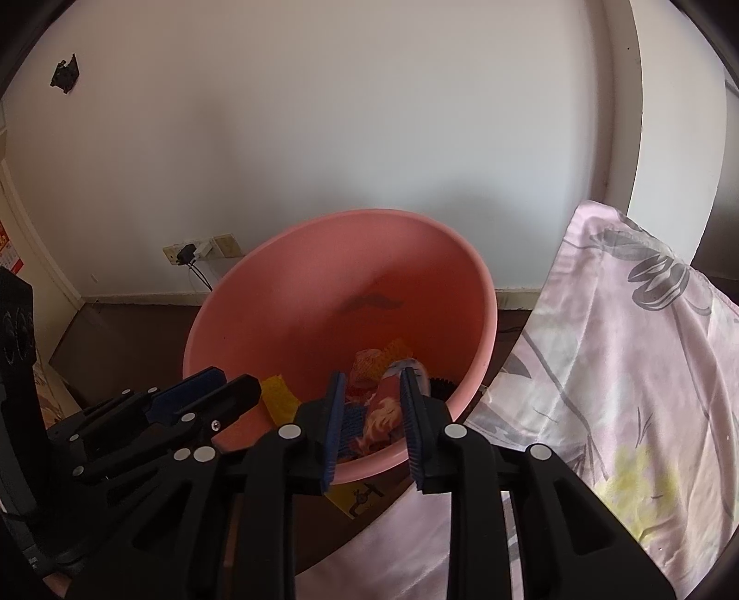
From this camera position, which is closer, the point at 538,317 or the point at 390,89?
the point at 538,317

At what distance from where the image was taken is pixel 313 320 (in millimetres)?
318

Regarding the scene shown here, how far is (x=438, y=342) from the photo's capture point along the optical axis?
281 millimetres

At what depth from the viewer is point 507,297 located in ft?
2.389

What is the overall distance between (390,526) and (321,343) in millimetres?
248

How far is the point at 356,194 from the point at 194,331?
1.667 feet

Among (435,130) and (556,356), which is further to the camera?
(435,130)

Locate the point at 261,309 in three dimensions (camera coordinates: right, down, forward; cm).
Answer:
(-10.6, 0.9, 26.6)

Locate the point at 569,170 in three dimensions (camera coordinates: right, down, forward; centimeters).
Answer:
(40.5, -26.7, 43.0)

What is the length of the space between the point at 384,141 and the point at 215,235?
2.008ft

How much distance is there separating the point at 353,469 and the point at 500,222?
60.9 cm

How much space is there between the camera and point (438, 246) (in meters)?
0.213

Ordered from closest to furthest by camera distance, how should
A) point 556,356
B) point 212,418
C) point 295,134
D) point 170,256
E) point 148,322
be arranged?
point 212,418 → point 556,356 → point 295,134 → point 170,256 → point 148,322

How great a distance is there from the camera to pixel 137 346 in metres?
1.116

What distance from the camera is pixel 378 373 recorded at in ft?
1.069

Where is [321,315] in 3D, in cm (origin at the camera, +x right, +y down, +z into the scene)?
(-5.4, 1.8, 32.1)

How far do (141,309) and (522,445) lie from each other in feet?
6.185

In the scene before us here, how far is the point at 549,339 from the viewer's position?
0.152 meters

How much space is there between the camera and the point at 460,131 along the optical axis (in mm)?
452

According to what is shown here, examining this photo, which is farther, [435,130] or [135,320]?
[135,320]

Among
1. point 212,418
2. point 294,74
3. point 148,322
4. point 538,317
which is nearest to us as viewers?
point 212,418

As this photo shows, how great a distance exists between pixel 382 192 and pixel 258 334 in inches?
17.80

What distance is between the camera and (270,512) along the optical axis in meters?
0.047
